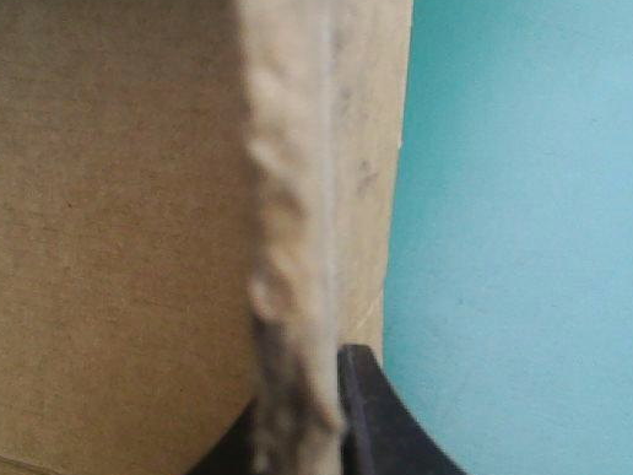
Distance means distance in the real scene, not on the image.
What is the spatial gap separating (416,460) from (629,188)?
319 millimetres

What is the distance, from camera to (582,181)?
1.157ft

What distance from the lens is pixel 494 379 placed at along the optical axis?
315 mm

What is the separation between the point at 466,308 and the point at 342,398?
247 millimetres

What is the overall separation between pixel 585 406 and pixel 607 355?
1.16 inches

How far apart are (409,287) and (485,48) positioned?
175 millimetres

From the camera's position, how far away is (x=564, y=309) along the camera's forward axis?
0.325m

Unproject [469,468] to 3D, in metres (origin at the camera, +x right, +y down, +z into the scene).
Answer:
(0.075, 0.113, 0.300)

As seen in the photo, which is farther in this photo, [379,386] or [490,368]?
[490,368]

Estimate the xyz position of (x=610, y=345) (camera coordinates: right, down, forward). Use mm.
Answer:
(151, 55, 314)

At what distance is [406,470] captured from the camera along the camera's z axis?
0.253 ft

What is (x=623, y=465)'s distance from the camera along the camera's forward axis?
0.959 feet

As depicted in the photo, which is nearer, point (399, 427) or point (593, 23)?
point (399, 427)

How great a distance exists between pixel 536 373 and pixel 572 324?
1.30 inches

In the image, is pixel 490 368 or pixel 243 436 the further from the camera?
pixel 490 368

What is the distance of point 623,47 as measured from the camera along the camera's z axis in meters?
0.385

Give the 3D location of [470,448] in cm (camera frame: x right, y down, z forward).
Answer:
(7.6, 10.5, 30.4)

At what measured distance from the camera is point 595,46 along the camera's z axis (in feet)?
1.275

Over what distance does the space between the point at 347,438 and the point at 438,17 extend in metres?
0.383

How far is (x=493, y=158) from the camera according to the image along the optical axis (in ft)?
1.203

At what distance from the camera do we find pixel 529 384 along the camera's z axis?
12.28 inches
